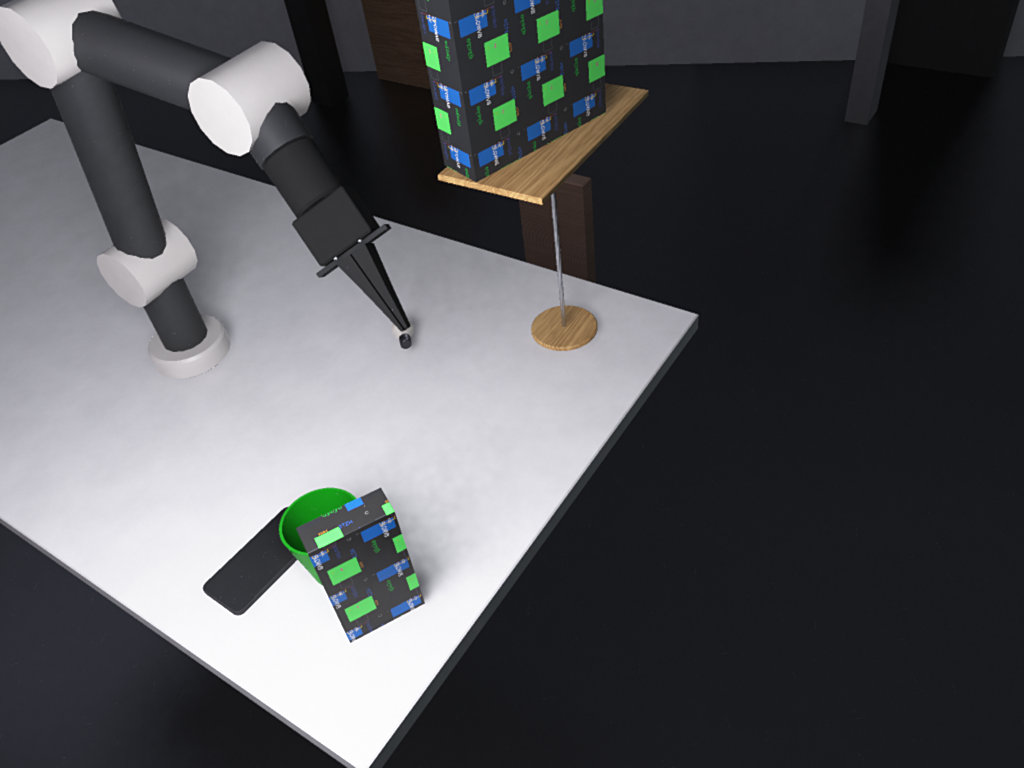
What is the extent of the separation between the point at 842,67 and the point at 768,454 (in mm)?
2266

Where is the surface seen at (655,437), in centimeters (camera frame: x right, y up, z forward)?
(38.3, -14.3, 227.2)

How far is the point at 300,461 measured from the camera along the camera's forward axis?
1114mm

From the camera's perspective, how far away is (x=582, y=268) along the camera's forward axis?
263.4 cm

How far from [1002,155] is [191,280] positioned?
9.466 ft

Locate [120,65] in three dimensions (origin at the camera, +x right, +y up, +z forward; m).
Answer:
(-0.414, 0.337, 0.900)

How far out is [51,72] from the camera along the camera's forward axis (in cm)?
90.3

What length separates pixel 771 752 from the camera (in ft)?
5.447

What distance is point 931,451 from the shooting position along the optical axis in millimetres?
2142

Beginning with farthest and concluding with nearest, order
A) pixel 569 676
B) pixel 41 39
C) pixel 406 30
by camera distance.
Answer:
pixel 406 30 > pixel 569 676 > pixel 41 39

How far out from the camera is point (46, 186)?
1736 millimetres

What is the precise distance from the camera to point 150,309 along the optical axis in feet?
3.921

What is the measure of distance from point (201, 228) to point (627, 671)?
4.059ft

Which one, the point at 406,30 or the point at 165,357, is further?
the point at 406,30

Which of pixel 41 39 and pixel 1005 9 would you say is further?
pixel 1005 9

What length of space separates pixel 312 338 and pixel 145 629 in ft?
3.675

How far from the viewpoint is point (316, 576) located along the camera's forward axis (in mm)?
950
